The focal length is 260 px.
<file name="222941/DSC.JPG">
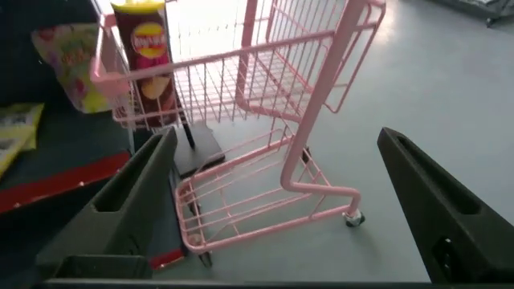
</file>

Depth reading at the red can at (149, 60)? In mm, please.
The red can at (149, 60) appears at a camera distance of 383 millimeters.

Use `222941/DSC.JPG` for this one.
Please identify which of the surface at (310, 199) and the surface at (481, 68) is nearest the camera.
Between the surface at (310, 199) and the surface at (481, 68), the one that comes first in depth is the surface at (310, 199).

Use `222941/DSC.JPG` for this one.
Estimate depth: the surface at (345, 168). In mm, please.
Along the camera's viewing axis, the surface at (345, 168) is 1155 millimeters out.

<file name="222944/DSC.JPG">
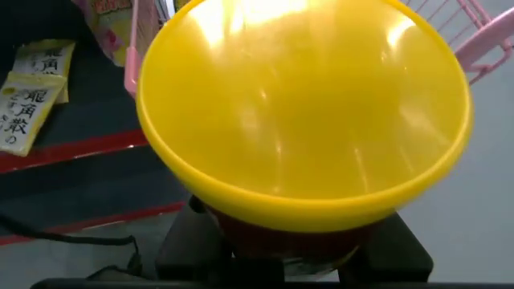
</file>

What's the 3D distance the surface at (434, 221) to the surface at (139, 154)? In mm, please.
Measured in 3D, the distance from the surface at (434, 221) to the surface at (139, 154) is 1080 millimeters.

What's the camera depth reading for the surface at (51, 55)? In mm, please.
The camera sees the surface at (51, 55) at a depth of 609 millimeters.

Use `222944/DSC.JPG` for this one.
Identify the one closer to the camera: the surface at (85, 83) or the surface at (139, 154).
Of the surface at (85, 83) and the surface at (139, 154), the lower depth value goes to the surface at (85, 83).

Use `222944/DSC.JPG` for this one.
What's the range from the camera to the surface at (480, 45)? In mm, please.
The range from the camera to the surface at (480, 45) is 269 millimeters.

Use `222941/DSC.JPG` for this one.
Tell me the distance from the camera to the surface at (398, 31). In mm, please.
The photo places the surface at (398, 31) at a depth of 1987 millimeters.

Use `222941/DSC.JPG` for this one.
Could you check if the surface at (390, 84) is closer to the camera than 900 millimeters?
No.

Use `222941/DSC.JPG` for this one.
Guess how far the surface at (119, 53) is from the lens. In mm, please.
The depth of the surface at (119, 53) is 577 millimeters.

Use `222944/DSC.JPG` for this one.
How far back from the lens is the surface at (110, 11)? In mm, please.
The z-distance from the camera to the surface at (110, 11) is 529 millimeters.

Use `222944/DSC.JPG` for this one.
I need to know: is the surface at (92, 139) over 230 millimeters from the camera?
Yes.

